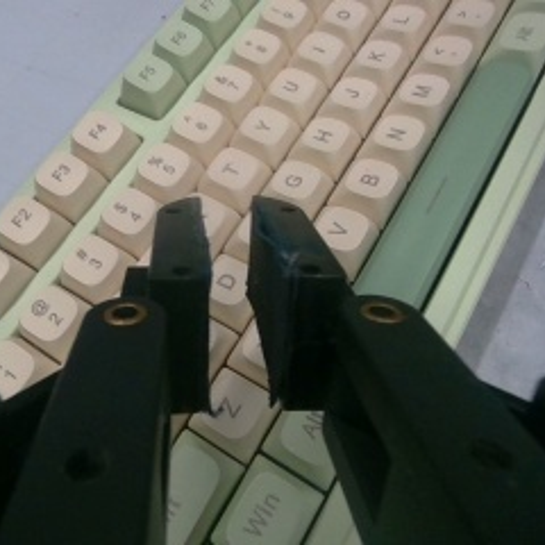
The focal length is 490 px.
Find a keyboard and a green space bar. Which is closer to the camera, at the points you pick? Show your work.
Keyboard: at (371, 110), depth ≈ 15.4 cm
Green space bar: at (418, 237), depth ≈ 13.1 cm
Comparison: 13.1 < 15.4
Closer: green space bar
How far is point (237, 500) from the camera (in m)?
0.11
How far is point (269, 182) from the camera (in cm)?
14.8
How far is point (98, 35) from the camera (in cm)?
25.0
